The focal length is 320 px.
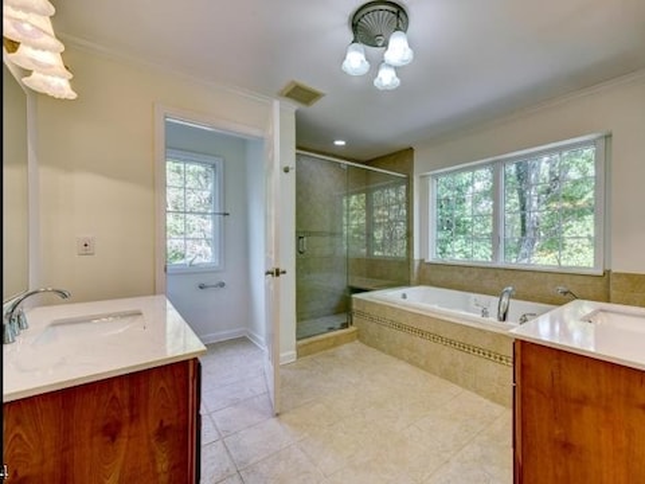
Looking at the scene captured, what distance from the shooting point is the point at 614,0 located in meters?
1.36

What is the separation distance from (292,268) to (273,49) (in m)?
1.70

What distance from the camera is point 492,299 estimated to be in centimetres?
291

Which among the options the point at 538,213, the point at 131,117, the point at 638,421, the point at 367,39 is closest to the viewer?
the point at 638,421

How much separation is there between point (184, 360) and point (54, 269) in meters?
1.41

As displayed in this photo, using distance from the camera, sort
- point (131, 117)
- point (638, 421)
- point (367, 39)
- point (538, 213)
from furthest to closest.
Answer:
point (538, 213), point (131, 117), point (367, 39), point (638, 421)

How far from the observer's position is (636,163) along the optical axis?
194 centimetres

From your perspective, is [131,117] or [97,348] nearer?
[97,348]

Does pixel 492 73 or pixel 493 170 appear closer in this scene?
pixel 492 73

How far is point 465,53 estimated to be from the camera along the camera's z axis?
186 cm

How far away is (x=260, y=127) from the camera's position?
8.68 feet

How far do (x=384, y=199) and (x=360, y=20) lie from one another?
8.09ft

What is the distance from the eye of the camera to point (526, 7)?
4.79 feet

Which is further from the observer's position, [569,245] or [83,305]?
[569,245]

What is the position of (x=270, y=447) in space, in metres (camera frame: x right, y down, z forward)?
(-0.26, 1.09, 1.77)

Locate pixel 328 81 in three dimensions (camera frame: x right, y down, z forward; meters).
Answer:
(0.06, -1.16, 2.33)

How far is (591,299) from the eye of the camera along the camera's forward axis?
2200 mm

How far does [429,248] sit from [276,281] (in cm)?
222

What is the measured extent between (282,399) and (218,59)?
2271 mm

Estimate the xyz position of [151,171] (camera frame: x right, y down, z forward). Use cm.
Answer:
(-110, -46, 228)

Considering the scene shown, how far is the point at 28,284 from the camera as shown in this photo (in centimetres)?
188

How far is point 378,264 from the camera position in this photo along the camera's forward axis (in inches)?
156

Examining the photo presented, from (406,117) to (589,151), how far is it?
153 centimetres
